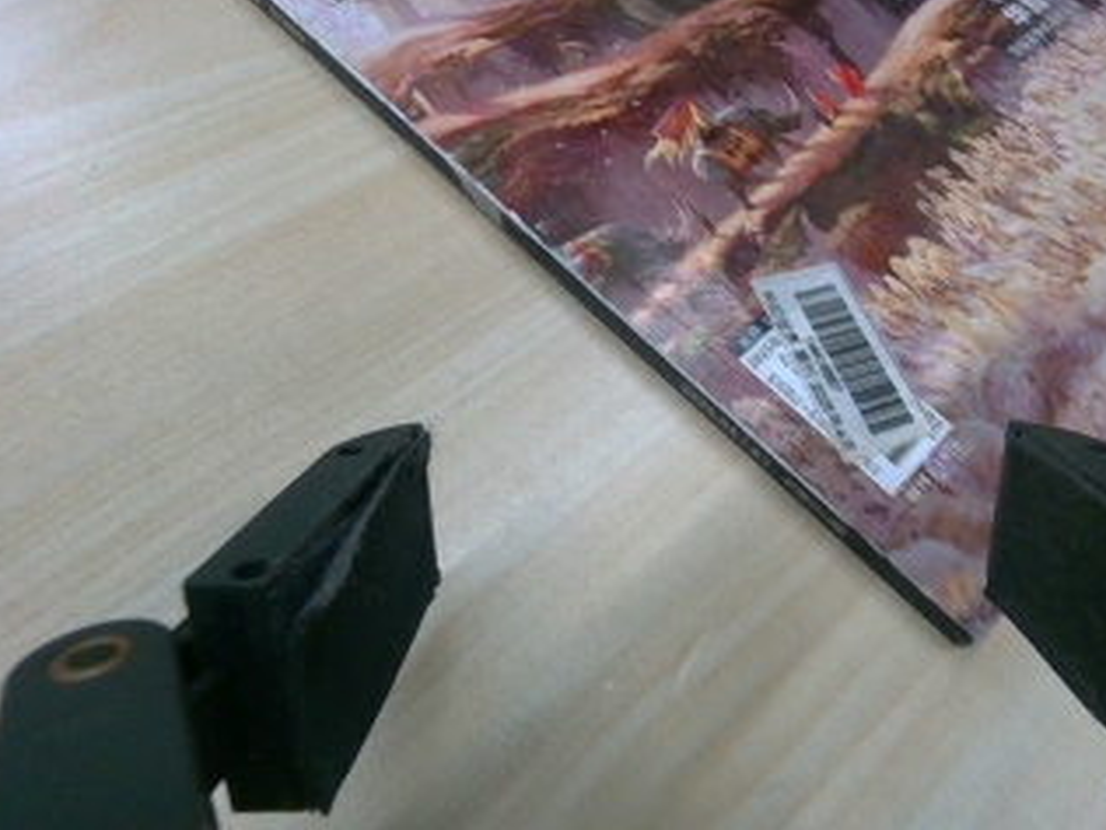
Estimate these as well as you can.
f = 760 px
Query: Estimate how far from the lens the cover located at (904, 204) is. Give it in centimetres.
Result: 16.5 cm
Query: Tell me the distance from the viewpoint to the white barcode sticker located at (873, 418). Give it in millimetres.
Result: 137 mm
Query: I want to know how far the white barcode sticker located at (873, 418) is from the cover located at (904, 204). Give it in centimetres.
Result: 5.6 cm
